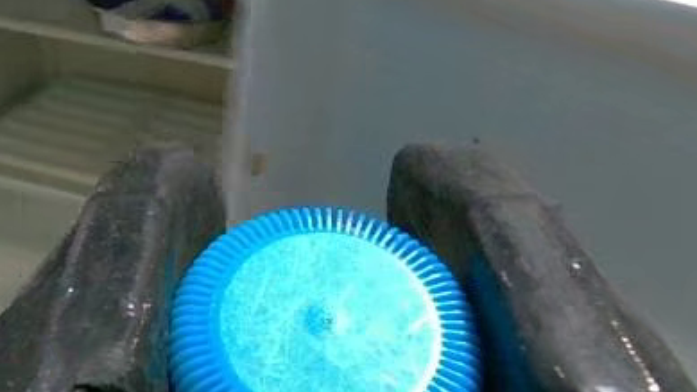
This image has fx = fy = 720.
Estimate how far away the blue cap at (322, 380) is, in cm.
6.8
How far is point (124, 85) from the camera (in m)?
0.981
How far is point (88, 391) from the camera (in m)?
0.057
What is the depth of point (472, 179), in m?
0.080
